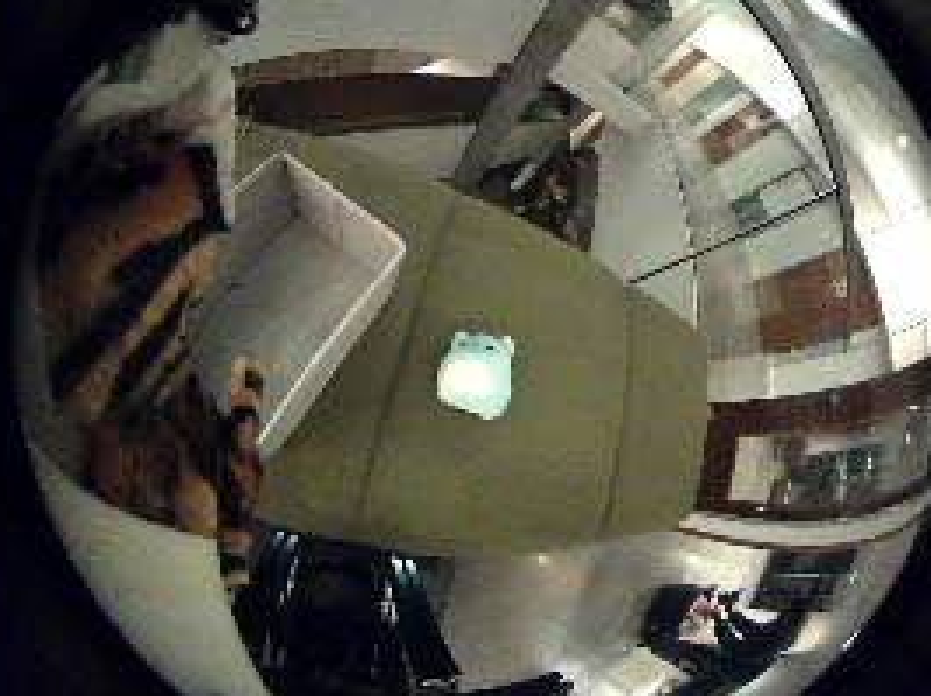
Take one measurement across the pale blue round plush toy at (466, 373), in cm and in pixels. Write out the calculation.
Real span ≈ 10.4 cm
Endpoints: (438, 371), (508, 378)
Span in the image = √((508 − 438)² + (378 − 371)²) = 70 px
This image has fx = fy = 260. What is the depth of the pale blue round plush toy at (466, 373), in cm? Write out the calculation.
Distance = focal length × real span ÷ span in the image = 260 × 10.4 ÷ 70 = 38.6 cm
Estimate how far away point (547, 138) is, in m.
4.46
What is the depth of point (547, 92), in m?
3.82
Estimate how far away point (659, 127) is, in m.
3.12
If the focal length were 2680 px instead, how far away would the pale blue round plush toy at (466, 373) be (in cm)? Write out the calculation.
Distance = focal length × real span ÷ span in the image = 2680 × 10.4 ÷ 70 = 398.2 cm
